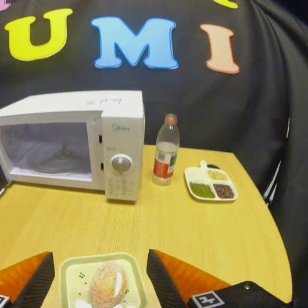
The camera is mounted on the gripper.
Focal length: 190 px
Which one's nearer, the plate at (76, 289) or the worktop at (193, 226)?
plate
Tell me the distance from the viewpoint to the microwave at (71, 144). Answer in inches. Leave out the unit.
24.1
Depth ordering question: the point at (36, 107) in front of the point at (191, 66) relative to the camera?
Yep
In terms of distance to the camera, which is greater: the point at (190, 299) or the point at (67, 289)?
point at (67, 289)
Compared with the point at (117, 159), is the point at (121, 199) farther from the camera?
Yep
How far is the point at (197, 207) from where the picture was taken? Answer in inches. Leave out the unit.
18.4
